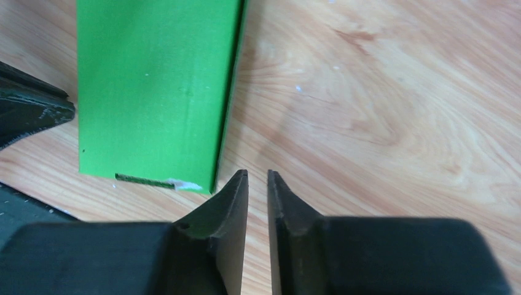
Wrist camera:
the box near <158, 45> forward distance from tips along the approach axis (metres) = 0.043
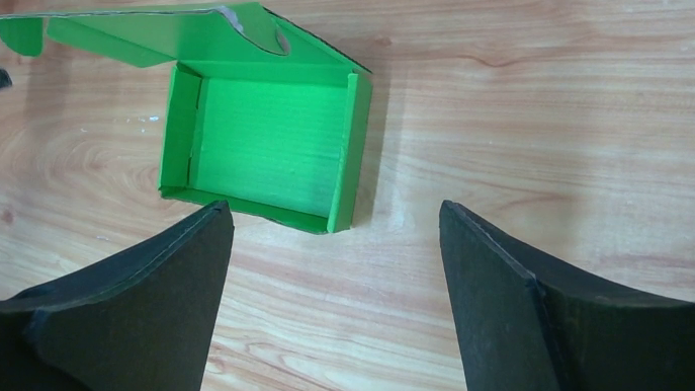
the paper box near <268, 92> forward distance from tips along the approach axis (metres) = 0.121
